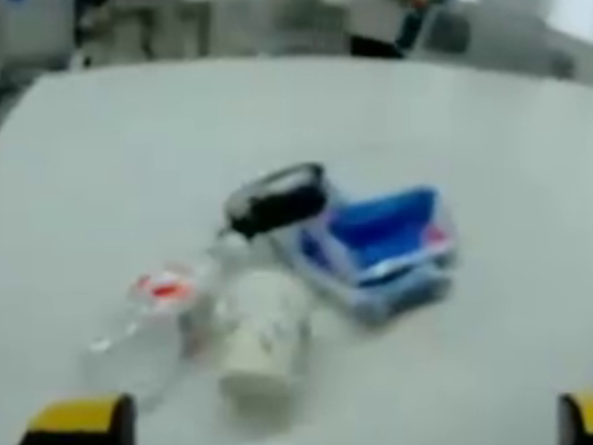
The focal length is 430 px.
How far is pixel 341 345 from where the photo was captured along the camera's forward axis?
328 mm

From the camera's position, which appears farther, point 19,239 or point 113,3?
point 113,3

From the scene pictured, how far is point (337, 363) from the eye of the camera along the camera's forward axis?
12.30 inches

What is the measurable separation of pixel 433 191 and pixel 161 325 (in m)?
0.297

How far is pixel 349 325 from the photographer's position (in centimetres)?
34.7

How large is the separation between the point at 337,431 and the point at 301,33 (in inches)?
107.06

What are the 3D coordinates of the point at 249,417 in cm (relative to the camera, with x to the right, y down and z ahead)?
(-3.5, 13.2, 26.8)

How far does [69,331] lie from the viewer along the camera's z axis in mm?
311

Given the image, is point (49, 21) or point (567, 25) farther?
point (567, 25)

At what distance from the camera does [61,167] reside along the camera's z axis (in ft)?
1.770

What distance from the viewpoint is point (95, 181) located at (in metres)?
0.513

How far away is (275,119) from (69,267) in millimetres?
464

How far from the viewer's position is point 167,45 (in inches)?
101.35

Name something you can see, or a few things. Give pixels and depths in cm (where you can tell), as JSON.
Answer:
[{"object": "clear plastic bottle", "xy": [157, 307]}, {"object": "white table", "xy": [531, 215], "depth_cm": 52.6}, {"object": "white paper cup", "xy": [261, 335], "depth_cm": 26.1}, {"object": "blue packet", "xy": [379, 241], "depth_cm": 41.0}]

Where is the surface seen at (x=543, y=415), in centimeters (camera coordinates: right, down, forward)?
(18.8, 15.2, 26.6)

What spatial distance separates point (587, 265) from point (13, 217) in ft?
2.308

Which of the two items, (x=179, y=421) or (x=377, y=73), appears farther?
(x=377, y=73)

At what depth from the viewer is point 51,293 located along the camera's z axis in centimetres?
34.3
